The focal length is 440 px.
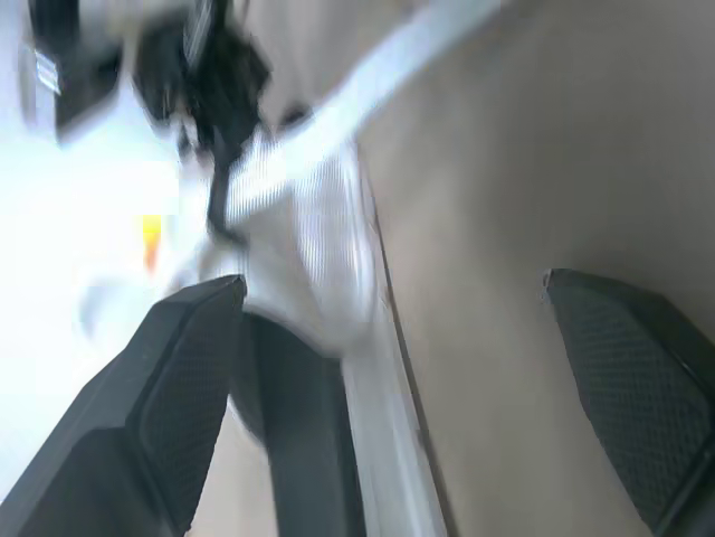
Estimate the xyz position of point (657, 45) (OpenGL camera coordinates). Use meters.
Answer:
(0.063, 0.047, -0.092)

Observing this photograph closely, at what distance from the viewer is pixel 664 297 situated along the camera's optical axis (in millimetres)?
75

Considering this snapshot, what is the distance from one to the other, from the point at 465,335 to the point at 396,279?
0.045 m

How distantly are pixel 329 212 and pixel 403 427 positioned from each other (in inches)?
3.86

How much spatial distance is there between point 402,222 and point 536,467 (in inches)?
3.89

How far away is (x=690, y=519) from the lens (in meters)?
0.061

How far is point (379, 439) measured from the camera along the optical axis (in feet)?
0.467

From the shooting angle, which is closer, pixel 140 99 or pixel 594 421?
pixel 594 421

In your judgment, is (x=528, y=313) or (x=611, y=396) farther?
(x=528, y=313)

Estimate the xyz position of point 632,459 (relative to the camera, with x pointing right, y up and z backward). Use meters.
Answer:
(0.045, -0.032, -0.071)

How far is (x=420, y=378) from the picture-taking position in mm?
148

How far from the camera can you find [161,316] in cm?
7.3

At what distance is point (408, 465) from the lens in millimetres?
135

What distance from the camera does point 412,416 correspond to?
143 mm

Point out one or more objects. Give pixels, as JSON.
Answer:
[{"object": "blurred sandal", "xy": [314, 224]}]

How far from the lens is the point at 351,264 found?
7.17 inches

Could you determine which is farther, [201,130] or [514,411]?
[201,130]

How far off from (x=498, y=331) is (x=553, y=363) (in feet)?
0.065
